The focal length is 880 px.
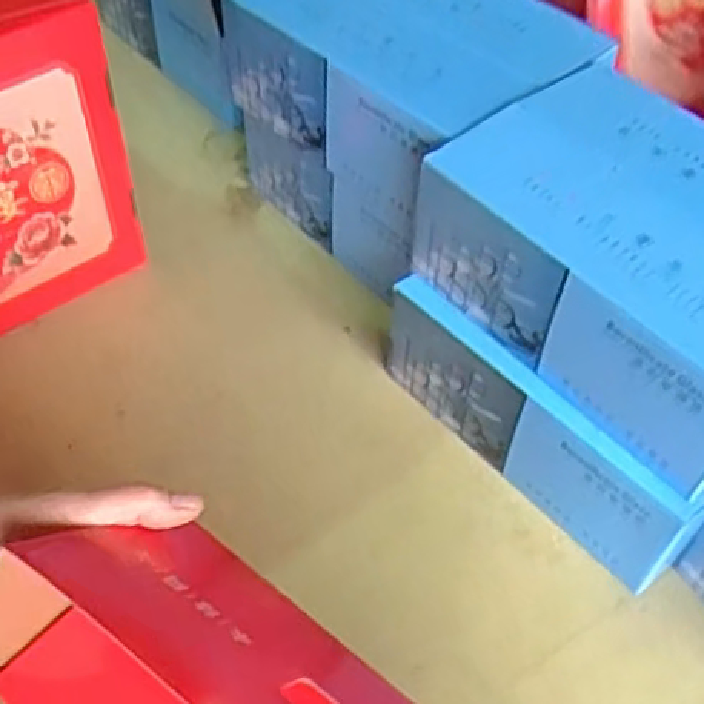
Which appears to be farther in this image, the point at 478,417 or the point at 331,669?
the point at 478,417

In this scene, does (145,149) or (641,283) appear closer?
(641,283)

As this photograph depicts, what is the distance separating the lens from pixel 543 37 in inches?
30.48

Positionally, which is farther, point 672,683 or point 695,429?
point 672,683

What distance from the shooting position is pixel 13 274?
2.627 ft

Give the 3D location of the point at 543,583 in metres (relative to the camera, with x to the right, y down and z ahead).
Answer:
(0.153, 0.186, 0.697)

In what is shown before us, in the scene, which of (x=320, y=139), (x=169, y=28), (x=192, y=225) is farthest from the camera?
(x=169, y=28)

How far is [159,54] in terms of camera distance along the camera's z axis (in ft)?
3.653

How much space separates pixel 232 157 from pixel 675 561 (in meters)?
0.627

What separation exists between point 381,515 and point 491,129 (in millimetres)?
313

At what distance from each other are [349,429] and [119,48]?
0.642 meters

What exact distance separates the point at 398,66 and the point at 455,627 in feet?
1.479

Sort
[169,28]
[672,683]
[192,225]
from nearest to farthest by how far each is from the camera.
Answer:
[672,683], [192,225], [169,28]

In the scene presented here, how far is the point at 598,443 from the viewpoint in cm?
64.9

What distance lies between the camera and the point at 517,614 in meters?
0.680

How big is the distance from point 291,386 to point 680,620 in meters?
0.376

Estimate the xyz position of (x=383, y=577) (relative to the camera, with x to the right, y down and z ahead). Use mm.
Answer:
(25, 183, 698)

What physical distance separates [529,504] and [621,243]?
23.3cm

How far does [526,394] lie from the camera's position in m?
0.676

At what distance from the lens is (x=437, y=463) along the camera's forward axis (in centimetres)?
76.5

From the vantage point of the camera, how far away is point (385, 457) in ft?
2.519

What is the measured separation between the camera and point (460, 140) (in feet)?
2.234

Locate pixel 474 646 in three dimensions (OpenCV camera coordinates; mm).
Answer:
(94, 227, 660)
